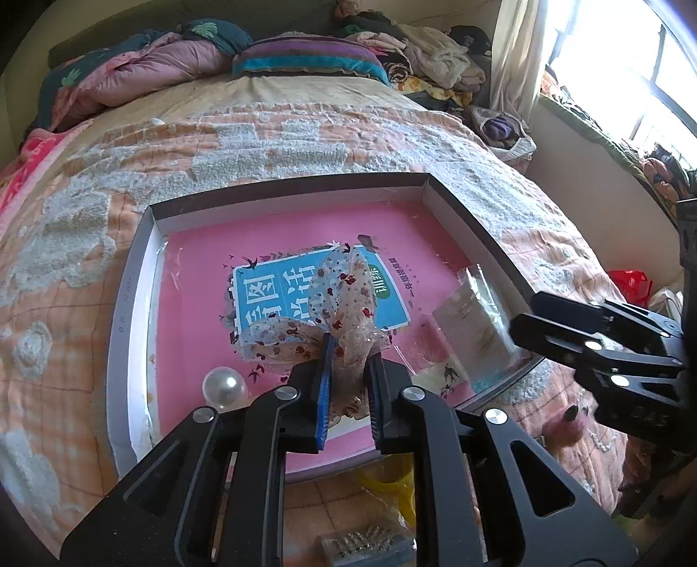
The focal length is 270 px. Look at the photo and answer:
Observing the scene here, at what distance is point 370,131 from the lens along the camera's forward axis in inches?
17.49

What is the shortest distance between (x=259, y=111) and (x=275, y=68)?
1.700 feet

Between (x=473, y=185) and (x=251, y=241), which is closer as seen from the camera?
(x=251, y=241)

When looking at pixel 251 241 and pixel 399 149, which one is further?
pixel 399 149

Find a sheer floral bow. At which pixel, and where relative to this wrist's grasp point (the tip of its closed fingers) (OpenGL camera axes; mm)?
(325,319), offset (-10, 16, 9)

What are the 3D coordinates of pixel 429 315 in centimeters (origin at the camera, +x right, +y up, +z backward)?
(6.3, -2.9, -19.9)

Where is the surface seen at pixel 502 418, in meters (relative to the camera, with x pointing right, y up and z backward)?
(0.047, -0.042, -0.063)

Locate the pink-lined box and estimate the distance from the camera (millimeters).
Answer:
[131, 305], 143 millimeters

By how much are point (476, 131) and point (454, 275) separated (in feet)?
4.418

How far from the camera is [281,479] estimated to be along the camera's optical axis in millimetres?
51

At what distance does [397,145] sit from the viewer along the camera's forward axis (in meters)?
0.417

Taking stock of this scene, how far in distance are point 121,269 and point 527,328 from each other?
0.327 m

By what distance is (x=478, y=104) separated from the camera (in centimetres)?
130.0

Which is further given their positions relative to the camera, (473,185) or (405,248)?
(473,185)

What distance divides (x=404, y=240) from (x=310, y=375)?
0.188 meters

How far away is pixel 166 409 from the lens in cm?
12.8

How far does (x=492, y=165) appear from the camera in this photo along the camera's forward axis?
1.476 ft

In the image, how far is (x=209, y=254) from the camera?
209mm

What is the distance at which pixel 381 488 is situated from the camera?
0.385 ft
